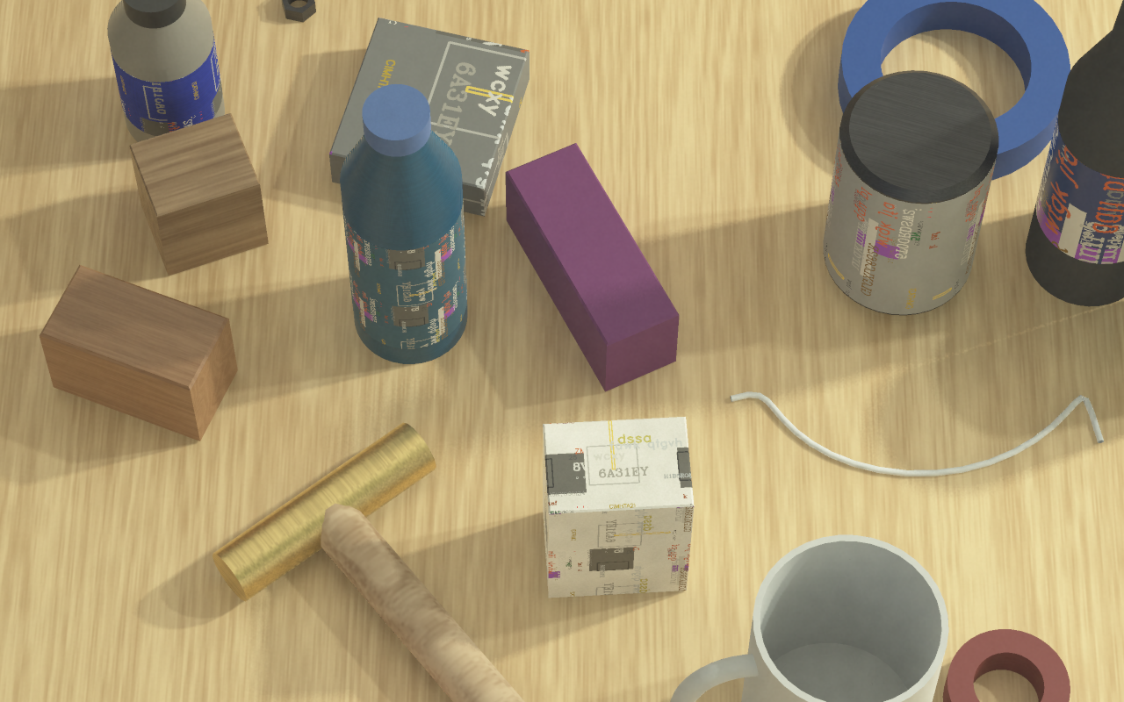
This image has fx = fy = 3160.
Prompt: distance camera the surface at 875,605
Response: 4.6 ft

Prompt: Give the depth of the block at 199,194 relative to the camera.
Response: 5.0 ft

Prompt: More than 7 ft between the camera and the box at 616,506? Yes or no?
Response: no

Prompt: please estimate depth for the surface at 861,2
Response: 5.4 ft

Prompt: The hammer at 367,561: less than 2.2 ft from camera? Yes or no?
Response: no

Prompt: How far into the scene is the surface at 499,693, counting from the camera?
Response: 4.6 ft

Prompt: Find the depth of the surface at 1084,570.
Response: 4.8 ft

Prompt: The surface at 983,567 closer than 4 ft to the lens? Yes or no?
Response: no

